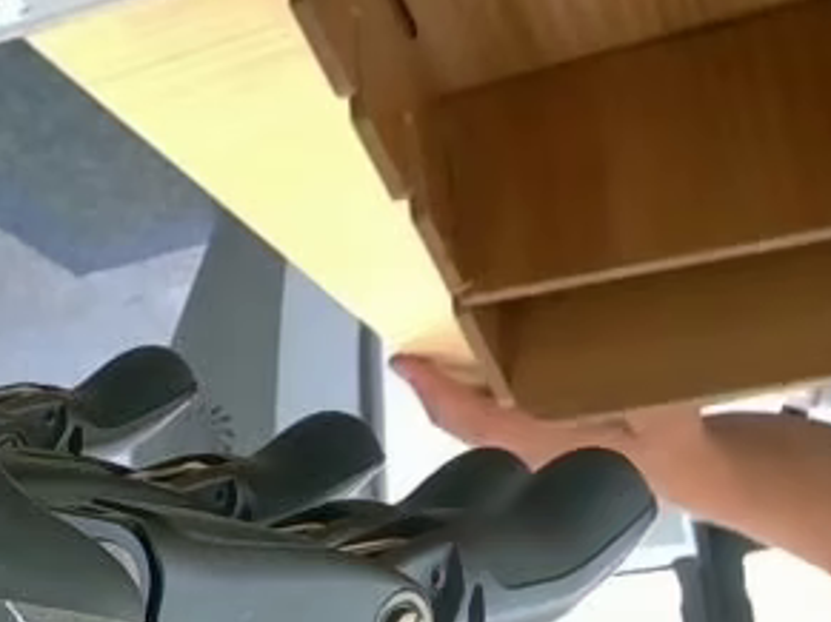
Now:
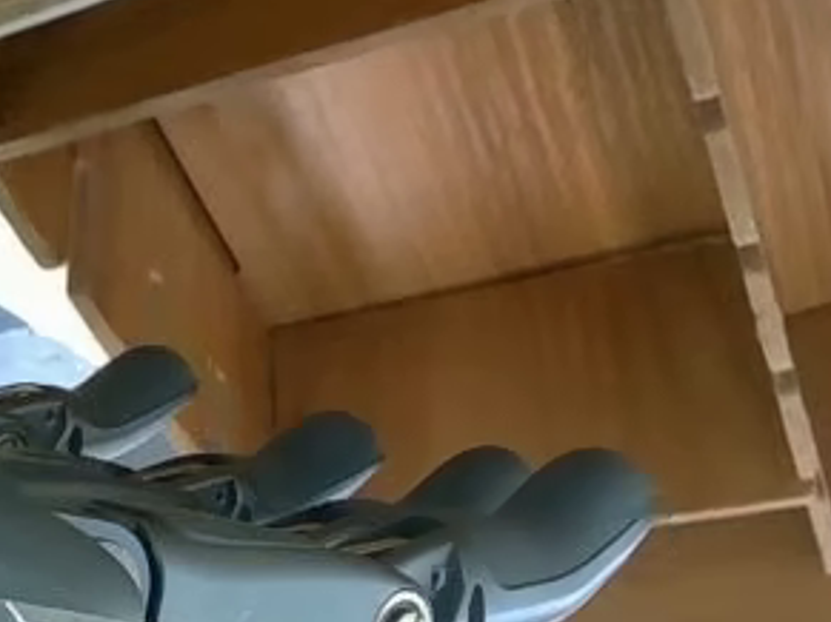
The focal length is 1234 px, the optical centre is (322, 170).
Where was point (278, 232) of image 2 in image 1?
out of view
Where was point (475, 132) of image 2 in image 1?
out of view
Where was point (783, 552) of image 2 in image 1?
out of view
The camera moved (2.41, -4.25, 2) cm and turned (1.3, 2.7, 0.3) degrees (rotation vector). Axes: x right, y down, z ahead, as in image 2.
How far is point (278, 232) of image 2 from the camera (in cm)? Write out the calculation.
Same point in image 1: out of view, so can't triangulate
Estimated depth ≈ 23.8 cm
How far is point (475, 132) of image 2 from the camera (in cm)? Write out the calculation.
Same point in image 1: out of view, so can't triangulate
Estimated depth ≈ 21.8 cm
